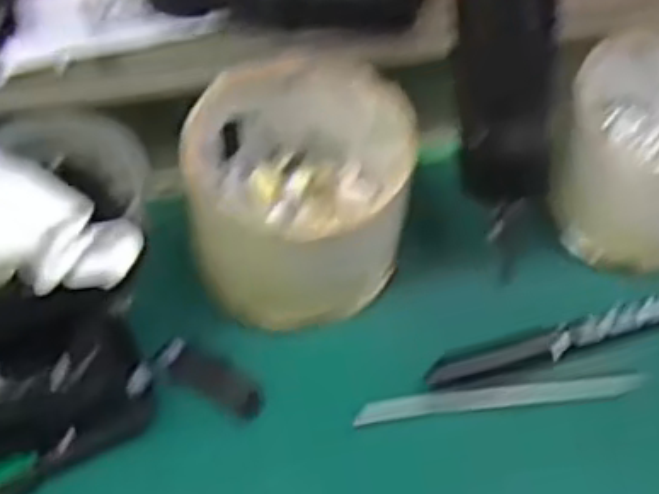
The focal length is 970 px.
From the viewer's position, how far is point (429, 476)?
337 millimetres

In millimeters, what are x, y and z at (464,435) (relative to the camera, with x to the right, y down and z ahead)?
(48, 67, 343)

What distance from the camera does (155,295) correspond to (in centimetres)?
36.1

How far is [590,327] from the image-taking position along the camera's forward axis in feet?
1.173

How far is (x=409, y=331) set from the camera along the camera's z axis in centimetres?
36.3

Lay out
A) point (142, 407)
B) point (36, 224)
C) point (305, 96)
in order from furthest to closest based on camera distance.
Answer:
1. point (305, 96)
2. point (142, 407)
3. point (36, 224)

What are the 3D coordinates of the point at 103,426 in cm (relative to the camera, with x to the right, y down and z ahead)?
(-7.7, 6.1, 32.9)

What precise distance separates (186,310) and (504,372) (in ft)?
0.392

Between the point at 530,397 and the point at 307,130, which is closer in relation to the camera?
the point at 530,397

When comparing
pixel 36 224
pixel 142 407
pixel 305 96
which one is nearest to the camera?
pixel 36 224

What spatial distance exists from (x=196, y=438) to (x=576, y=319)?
14.5 cm

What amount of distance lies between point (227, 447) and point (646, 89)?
226mm

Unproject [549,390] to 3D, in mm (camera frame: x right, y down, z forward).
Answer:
(79, 52, 352)

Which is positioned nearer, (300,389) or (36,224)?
(36,224)

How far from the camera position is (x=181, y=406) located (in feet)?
1.116

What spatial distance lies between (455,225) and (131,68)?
5.65 inches

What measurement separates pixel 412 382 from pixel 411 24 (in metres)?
0.139

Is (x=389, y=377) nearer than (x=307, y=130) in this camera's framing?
Yes

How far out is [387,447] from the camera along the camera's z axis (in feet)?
1.107

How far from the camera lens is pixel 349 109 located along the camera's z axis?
1.264ft

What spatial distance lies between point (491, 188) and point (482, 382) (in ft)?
0.230

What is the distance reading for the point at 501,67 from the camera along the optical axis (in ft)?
1.073

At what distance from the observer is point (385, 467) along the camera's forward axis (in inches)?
13.18
